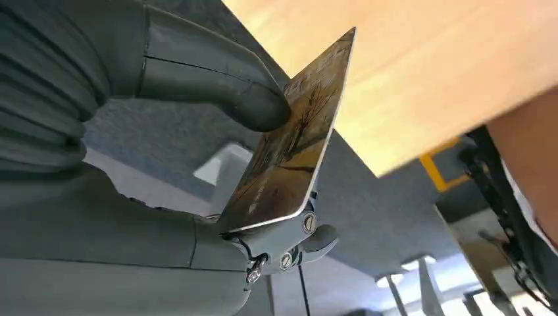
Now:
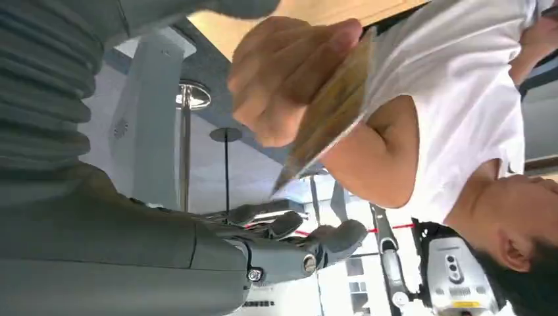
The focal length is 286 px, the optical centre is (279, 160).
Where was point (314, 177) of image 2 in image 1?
[392, 277]
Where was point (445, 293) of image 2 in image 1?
out of view
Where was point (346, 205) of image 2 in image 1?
[441, 306]
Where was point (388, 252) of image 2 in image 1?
out of view
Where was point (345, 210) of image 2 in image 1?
[442, 312]
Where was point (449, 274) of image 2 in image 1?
out of view
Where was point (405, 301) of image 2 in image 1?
out of view
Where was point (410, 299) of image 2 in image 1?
out of view
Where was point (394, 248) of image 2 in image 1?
out of view
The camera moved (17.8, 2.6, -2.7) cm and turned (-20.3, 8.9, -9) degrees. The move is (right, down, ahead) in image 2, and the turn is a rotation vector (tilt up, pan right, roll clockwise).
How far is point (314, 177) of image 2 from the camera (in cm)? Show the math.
Same point in image 1: (392, 277)
Lens distortion: small
Corrected for the turn = (392, 277) rotated by (20.3, -8.9, 9) degrees = (327, 178)
Disparity in x = 327 − 314 = 13 px
Pixels from centre = 327 − 279 = 48 px
Depth = (focal length × move right − pixels from centre × move ahead) ÷ disparity = (286 × 17.8 − 48 × (-2.7)) ÷ 13 = (5090.8 − (-129.6)) ÷ 13 = 5220.4 ÷ 13 = 401.6 cm
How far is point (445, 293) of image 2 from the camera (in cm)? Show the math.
Same point in image 1: out of view, so can't triangulate
Estimated depth ≈ 145.7 cm
